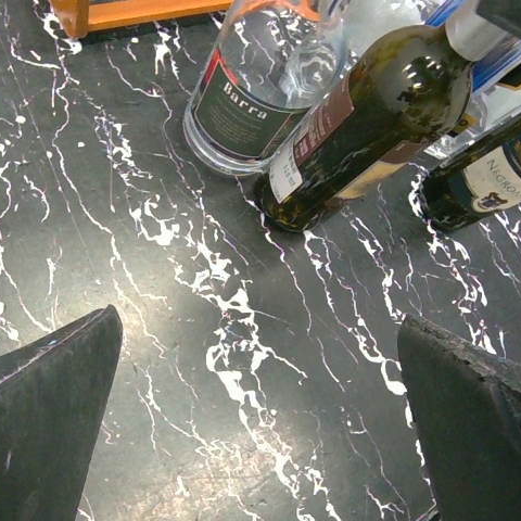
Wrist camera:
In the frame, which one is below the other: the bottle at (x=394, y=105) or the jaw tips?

the jaw tips

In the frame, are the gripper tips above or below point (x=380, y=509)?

above

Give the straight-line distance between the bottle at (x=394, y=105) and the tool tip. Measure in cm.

approximately 19.0 centimetres

